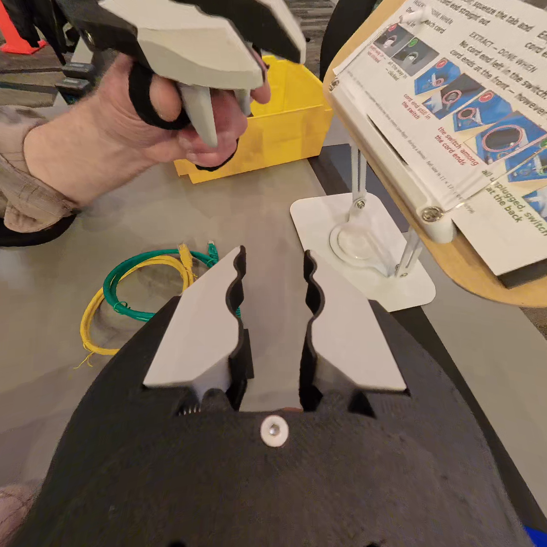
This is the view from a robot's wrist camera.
Input: Less than 60 centimeters from the camera: is that where point [27, 366] is?
Output: Yes.
Input: Which is closer to where the photo was taken from, the yellow bin at [284, 130] or point [118, 314]?
Output: That would be point [118, 314].
Input: does the matt grey table at [251, 207] sit further than 80 centimeters away from the lens
Output: No.
